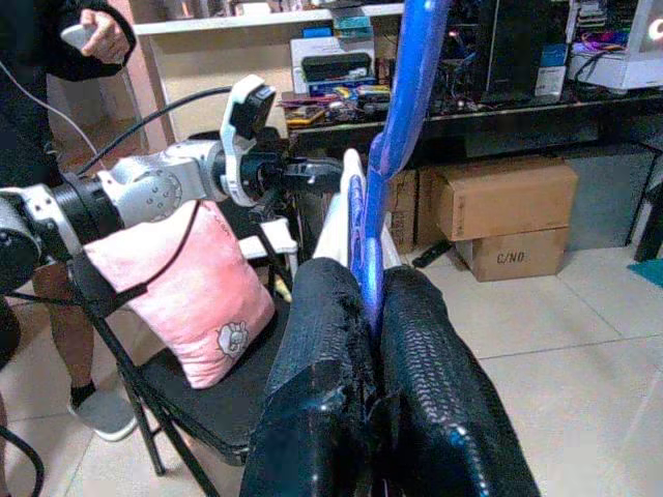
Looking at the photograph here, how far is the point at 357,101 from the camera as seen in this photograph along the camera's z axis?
4.475 feet

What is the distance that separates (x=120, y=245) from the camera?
741 mm

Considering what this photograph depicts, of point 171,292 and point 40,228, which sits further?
point 171,292

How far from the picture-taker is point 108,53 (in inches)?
29.19

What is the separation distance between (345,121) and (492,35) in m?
0.49

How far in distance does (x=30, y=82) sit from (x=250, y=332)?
672 millimetres

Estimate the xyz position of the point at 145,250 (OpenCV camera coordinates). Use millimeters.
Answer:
(-346, 11, 752)

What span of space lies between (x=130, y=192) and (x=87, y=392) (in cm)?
111.7

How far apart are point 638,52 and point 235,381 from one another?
146.4cm

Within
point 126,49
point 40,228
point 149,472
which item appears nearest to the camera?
point 40,228

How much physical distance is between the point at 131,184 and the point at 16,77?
0.66 meters

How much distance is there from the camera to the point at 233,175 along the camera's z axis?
42.0 cm

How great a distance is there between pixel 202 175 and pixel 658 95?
1505 millimetres

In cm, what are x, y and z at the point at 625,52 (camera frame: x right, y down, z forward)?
(91.0, -60.0, 128.0)

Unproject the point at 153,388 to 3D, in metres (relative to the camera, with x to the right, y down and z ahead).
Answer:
(-0.361, 0.290, 0.817)

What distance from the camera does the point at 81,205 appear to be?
1.200ft

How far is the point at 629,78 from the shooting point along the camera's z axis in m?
1.28

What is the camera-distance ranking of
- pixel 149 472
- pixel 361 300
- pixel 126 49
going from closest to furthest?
pixel 361 300
pixel 126 49
pixel 149 472

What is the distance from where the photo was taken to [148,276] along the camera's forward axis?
0.76 meters

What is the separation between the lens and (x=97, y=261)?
74.3 cm

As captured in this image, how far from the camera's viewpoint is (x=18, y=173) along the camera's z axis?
82.1 cm

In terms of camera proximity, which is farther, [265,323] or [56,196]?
[265,323]

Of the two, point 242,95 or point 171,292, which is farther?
point 171,292
